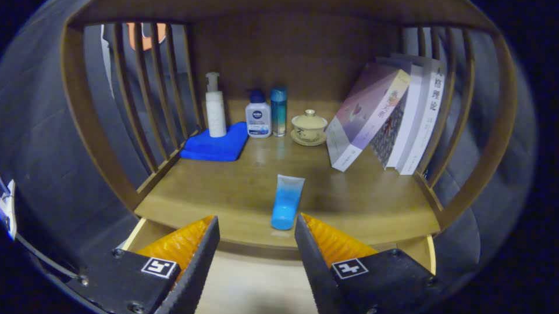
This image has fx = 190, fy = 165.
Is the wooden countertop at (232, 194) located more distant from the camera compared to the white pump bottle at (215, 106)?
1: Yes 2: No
2: No
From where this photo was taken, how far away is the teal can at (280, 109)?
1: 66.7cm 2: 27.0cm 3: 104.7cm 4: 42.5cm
4: 42.5cm
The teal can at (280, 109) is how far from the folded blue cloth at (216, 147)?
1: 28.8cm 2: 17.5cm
2: 17.5cm
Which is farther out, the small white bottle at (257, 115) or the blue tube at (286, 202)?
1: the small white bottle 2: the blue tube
1: the small white bottle
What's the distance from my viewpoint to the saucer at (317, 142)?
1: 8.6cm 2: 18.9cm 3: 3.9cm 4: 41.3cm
4: 41.3cm
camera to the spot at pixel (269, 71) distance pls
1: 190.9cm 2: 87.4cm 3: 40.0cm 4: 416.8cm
3: 40.0cm
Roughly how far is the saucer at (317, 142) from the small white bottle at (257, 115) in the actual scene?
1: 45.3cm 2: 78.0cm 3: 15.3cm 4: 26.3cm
3: 15.3cm
